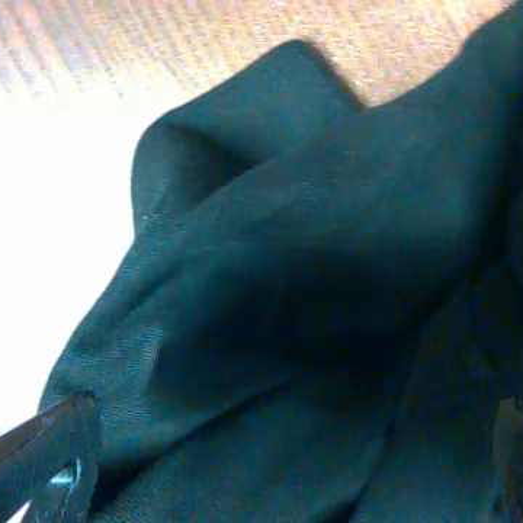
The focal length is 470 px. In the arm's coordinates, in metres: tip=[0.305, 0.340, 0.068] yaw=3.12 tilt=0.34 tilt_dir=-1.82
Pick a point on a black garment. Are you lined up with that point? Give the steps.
Black garment: pixel (317, 327)
Where the gripper would land: (285, 357)
Offset right in the image ~ 0.011 m
Offset up in the image ~ 0.009 m
Image right, in the arm's axes = (cos(yaw), sin(yaw)) = (cos(3.12), sin(3.12)) = (-1.000, 0.022)
Image up, in the arm's axes = (-sin(yaw), cos(yaw)) = (-0.022, -1.000)
Move = offset right * image right + offset up * image up = 0.011 * (-1.000, 0.022) + 0.009 * (-0.022, -1.000) = (-0.011, -0.009) m
Goal = tip + move = (0.305, 0.340) + (-0.011, -0.009) = (0.294, 0.331) m
Length of the move = sqrt((-0.011)**2 + (-0.009)**2) = 0.014 m
Lined up (within 0.02 m)? 0.014 < 0.02, so yes
